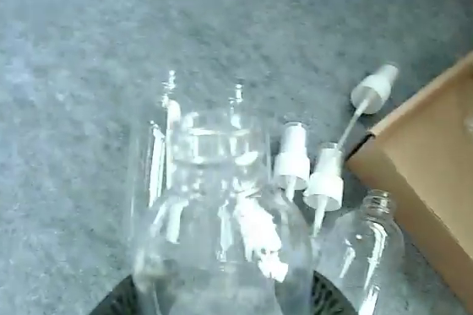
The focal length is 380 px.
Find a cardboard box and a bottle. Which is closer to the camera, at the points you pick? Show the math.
Cardboard box: pixel (421, 154), depth: about 27.2 cm
Bottle: pixel (362, 247), depth: about 24.5 cm
Comparison: 24.5 < 27.2
Closer to the camera: bottle
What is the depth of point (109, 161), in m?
0.238
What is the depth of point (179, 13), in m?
0.283
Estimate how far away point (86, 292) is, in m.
0.211
